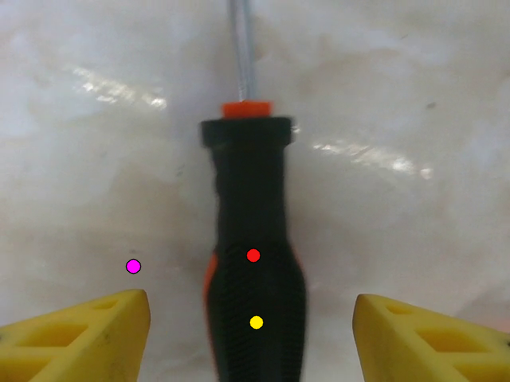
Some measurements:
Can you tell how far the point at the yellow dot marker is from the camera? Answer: 3.2 in.
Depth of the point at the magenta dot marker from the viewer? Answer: 4.0 in.
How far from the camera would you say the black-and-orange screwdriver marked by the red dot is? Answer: 3.2 in.
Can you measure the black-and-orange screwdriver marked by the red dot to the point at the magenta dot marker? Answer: 1.8 in.
